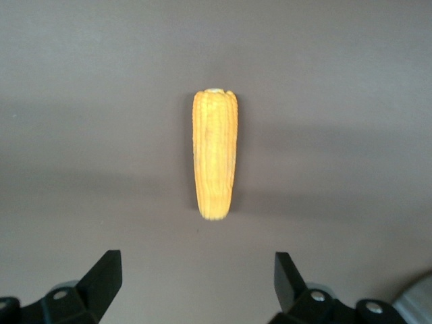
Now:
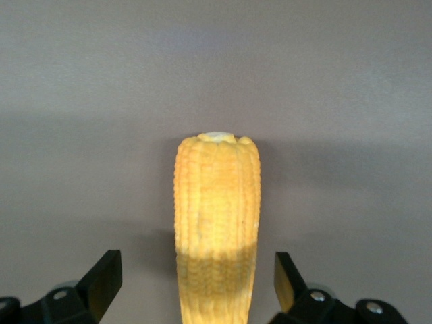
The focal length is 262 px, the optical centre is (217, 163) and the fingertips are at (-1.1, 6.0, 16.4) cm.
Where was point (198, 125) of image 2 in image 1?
[204, 85]
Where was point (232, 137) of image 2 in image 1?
[222, 90]
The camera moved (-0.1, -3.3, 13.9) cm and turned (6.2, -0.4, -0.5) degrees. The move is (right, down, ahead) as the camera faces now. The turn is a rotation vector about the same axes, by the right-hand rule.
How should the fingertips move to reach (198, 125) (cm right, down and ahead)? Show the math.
In image 1: (204, 85)
Lens distortion: small, but the point shifts too little to triangulate reliably
Estimated depth: about 17.5 cm
Right of the camera = (x - centre x) * depth / focal length = (198 - 217) * 17.5 / 262 = -1.3 cm
Down from the camera = (y - centre y) * depth / focal length = (125 - 163) * 17.5 / 262 = -2.5 cm
From the fingertips = (right, down, depth) - fingertips = (-1.3, -2.5, 17.5) - (-1.1, 6.0, 16.4) = (-0.2, -8.5, 1.1) cm
Between the fingers? no
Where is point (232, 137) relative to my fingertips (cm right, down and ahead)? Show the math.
In image 1: (222, 90)
Lens distortion: small
Corrected for the turn = (222, 90) rotated by (-6.2, 0.4, 0.5) degrees = (224, 120)
Disparity in y = 120 - 137 = -17 px
Pixels from centre = 120 - 163 = -43 px
Depth = (focal length * move down - pixels from centre * move ahead) / disparity = (262 * (-3.3) - (-43) * 13.9) / (-17) = (-864.6 - (-597.7)) / (-17) = -266.9 / (-17) = 15.7 cm
Right of the camera = (x - centre x) * depth / focal length = (232 - 217) * 15.7 / 262 = 0.9 cm
Down from the camera = (y - centre y) * depth / focal length = (137 - 163) * 15.7 / 262 = -1.6 cm
From the fingertips = (right, down, depth) - fingertips = (0.9, -1.6, 15.7) - (-1.1, 6.0, 16.4) = (2.0, -7.6, -0.7) cm
Between the fingers? no
